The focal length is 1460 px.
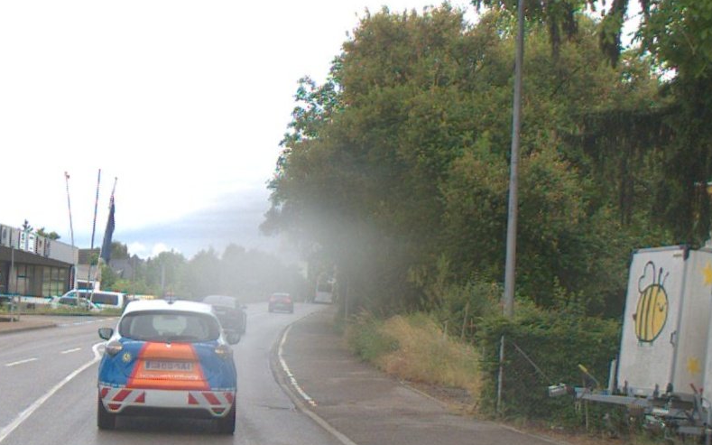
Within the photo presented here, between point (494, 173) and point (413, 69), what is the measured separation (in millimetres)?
6099

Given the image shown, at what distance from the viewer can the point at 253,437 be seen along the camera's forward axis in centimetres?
1681

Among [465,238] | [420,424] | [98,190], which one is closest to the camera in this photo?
[420,424]

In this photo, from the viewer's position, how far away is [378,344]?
35.1 m

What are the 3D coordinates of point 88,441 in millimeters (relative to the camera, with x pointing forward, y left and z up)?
(15371, 2859, -2245)

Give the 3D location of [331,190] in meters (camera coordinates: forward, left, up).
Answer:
(45.71, 0.76, 0.93)

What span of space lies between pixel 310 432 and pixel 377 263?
24.2m

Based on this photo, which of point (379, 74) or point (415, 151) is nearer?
point (415, 151)

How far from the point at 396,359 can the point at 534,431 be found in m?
12.7

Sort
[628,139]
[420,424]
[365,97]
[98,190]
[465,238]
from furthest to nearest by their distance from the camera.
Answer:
[98,190] > [365,97] > [465,238] > [628,139] > [420,424]

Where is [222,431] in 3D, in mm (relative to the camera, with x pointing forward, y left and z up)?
(17023, 1560, -2347)

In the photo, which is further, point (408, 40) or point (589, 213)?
point (408, 40)

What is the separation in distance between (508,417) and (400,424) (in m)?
2.19

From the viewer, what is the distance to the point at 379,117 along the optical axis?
43.7 meters

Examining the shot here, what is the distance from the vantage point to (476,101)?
141 feet

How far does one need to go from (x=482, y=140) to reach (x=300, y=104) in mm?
30774

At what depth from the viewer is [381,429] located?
1834 cm

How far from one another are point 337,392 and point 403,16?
73.6ft

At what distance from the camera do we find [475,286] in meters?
35.3

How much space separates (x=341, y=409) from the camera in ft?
71.2

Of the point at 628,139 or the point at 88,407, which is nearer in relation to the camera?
the point at 88,407

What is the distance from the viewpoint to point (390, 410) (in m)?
21.9

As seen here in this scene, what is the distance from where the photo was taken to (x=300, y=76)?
73.2m
